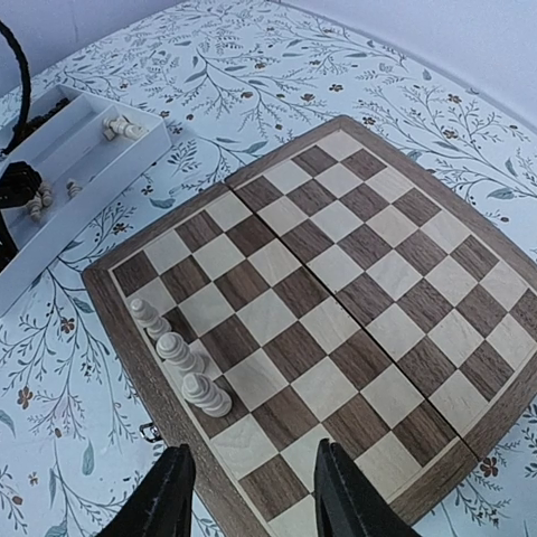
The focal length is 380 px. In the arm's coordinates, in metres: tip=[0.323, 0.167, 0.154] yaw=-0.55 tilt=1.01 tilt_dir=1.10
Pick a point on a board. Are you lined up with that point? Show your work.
Board: pixel (360, 310)
Going straight down, the gripper lands at: (281, 471)
Error right in the image ~ 0.058 m
Error up in the image ~ 0.097 m
Image right, in the arm's axes = (cos(yaw), sin(yaw)) = (cos(-0.55), sin(-0.55)) = (0.853, -0.523)
Image up, in the arm's axes = (-sin(yaw), cos(yaw)) = (0.523, 0.853)
Move = error right * image right + error up * image up = 0.058 * (0.853, -0.523) + 0.097 * (0.523, 0.853) = (0.100, 0.052) m
New position = tip + move = (0.323, 0.167) + (0.100, 0.052) = (0.423, 0.219) m
Distance to move = sqrt(0.100**2 + 0.052**2) = 0.113 m
Lined up (within 0.02 m)? 0.113 >= 0.02, so no
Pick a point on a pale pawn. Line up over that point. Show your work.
Pale pawn: pixel (201, 392)
Going straight down, the gripper lands at: (281, 471)
Error right in the image ~ -0.038 m
Error up in the image ~ 0.043 m
Image right, in the arm's axes = (cos(yaw), sin(yaw)) = (cos(-0.55), sin(-0.55)) = (0.853, -0.523)
Image up, in the arm's axes = (-sin(yaw), cos(yaw)) = (0.523, 0.853)
Move = error right * image right + error up * image up = -0.038 * (0.853, -0.523) + 0.043 * (0.523, 0.853) = (-0.010, 0.057) m
New position = tip + move = (0.323, 0.167) + (-0.010, 0.057) = (0.313, 0.224) m
Distance to move = sqrt((-0.010)**2 + 0.057**2) = 0.058 m
Lined up to begin with (within 0.02 m)? 0.058 >= 0.02, so no
